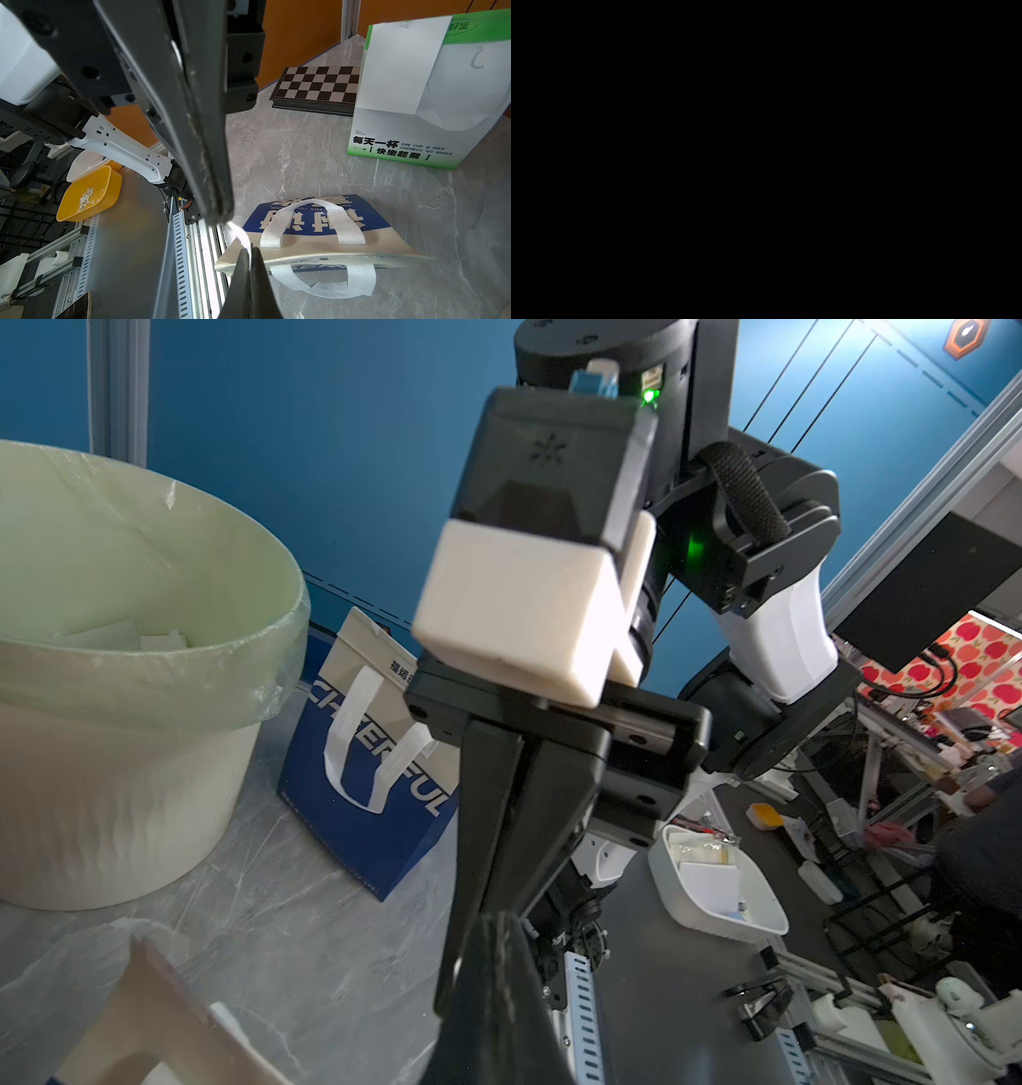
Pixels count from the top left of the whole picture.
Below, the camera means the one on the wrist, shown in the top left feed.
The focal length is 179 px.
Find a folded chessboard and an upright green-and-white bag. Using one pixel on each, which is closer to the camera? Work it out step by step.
Folded chessboard: pixel (314, 85), depth ≈ 58.0 cm
Upright green-and-white bag: pixel (401, 143), depth ≈ 37.6 cm
Comparison: 37.6 < 58.0
Answer: upright green-and-white bag
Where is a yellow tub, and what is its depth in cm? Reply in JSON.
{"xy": [108, 199], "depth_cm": 67.4}
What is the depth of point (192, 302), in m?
0.437
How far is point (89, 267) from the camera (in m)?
0.606
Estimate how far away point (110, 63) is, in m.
0.083
